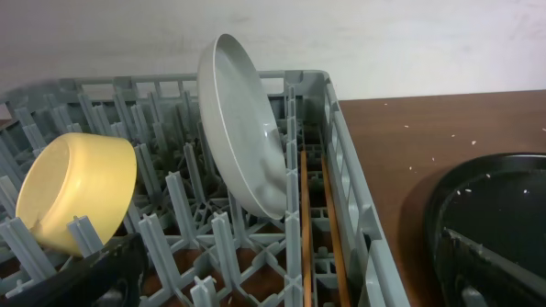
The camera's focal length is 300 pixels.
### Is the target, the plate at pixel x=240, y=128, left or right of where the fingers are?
left

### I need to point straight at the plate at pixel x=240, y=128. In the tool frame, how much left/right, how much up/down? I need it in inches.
left: 2.3; down: 2.3

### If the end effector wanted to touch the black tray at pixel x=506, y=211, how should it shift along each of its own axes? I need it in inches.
right: 9.4; down: 5.7; forward: 7.6

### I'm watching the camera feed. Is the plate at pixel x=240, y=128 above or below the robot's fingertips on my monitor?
Above

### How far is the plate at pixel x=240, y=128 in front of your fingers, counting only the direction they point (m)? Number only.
0.229

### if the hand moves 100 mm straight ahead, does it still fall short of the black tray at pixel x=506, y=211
Yep

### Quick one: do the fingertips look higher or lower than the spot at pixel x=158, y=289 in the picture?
Higher

